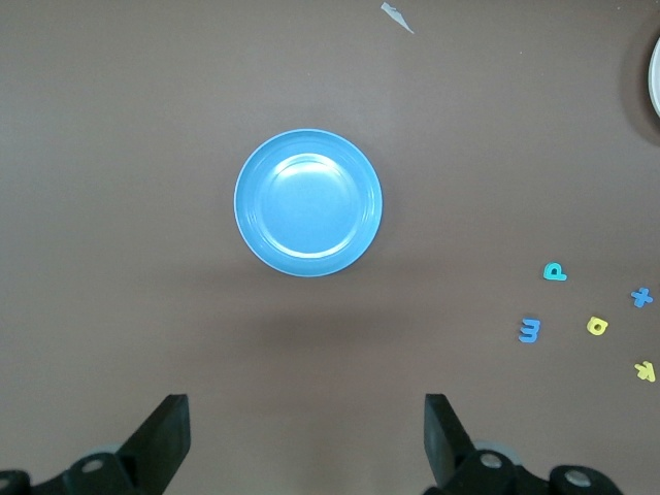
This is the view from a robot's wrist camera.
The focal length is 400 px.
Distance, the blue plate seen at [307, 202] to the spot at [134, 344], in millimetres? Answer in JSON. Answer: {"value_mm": 331}
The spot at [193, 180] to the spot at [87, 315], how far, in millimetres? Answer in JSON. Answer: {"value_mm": 253}
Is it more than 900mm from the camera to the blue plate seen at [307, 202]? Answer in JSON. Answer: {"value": false}
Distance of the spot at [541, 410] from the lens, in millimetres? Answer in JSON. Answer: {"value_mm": 625}
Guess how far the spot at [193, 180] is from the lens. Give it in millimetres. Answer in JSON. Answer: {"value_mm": 547}
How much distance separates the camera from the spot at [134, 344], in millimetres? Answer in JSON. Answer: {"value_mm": 585}
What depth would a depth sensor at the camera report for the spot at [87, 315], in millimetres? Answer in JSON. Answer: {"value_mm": 575}
